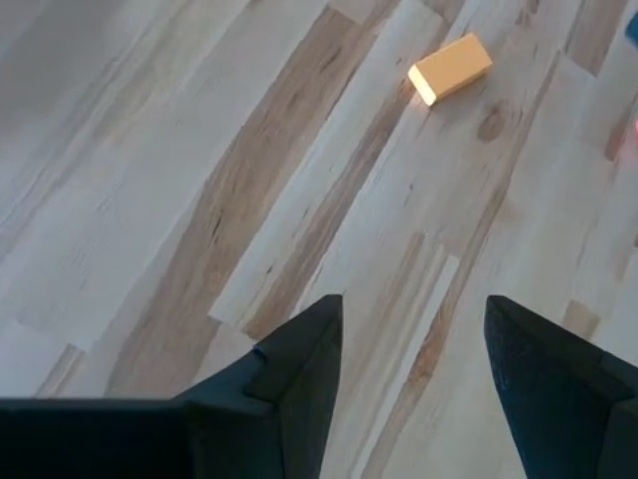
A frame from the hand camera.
Find the depth of the block seen at [456, 64].

0.317 metres

is the block seen at [456, 64] thinner than 0.061 metres across
Write 1 for yes and 0 for no.

1

